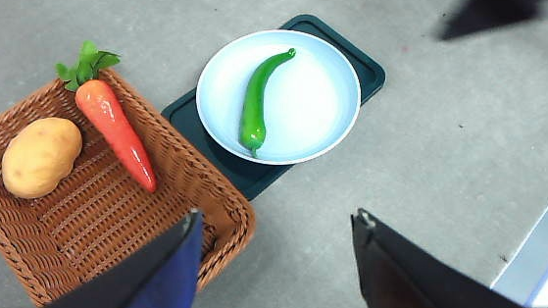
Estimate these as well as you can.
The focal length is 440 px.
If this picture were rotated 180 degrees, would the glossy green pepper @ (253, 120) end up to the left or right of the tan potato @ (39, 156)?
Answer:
Left.
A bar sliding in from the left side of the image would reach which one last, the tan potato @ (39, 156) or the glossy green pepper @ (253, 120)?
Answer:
The glossy green pepper.
